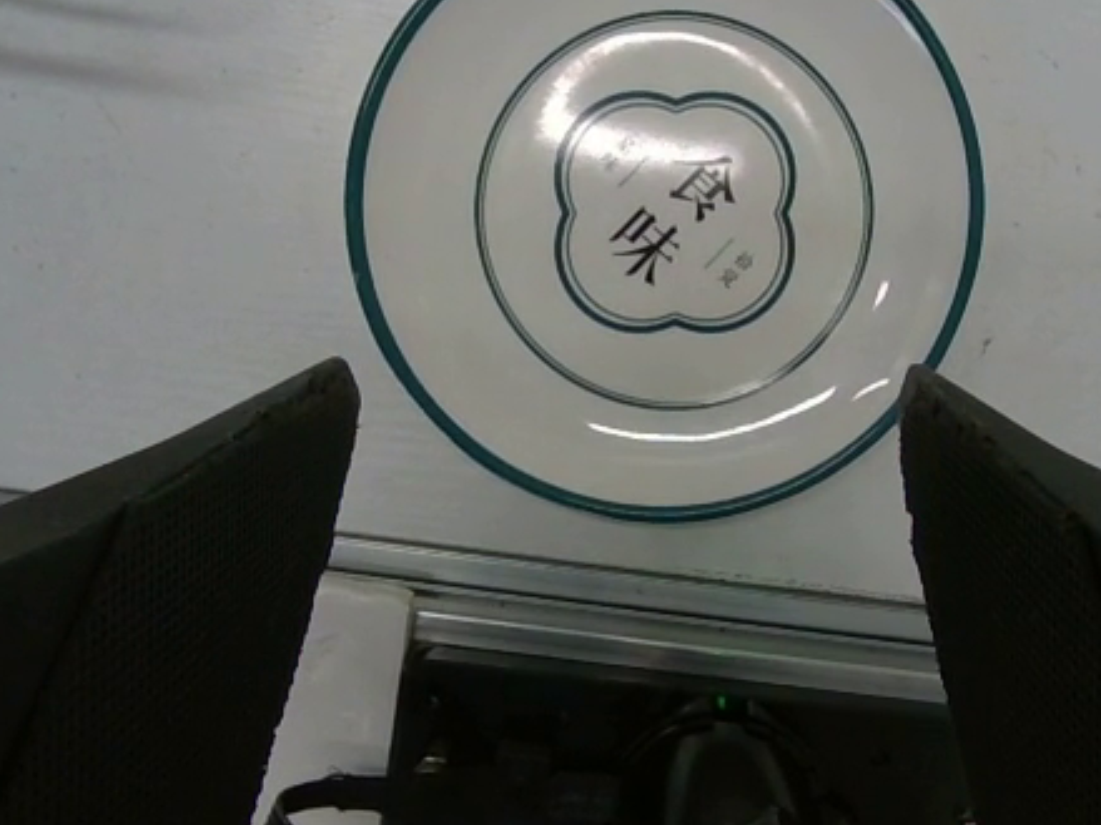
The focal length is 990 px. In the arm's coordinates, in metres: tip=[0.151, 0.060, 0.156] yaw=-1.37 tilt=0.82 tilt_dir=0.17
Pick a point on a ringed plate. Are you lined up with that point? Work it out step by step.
Ringed plate: at (665, 199)
Where the gripper would land, going straight down: (627, 302)
Error right in the image ~ 0.011 m
Error up in the image ~ 0.030 m
Image right, in the arm's axes = (cos(yaw), sin(yaw)) = (cos(-1.37), sin(-1.37)) = (0.199, -0.980)
Image up, in the arm's axes = (-sin(yaw), cos(yaw)) = (0.980, 0.199)
Move = error right * image right + error up * image up = 0.011 * (0.199, -0.980) + 0.030 * (0.980, 0.199) = (0.032, -0.005) m
New position = tip + move = (0.151, 0.060) + (0.032, -0.005) = (0.183, 0.055) m
Length of the move = sqrt(0.032**2 + (-0.005)**2) = 0.032 m
Lined up (within 0.02 m)? 0.032 >= 0.02, so no
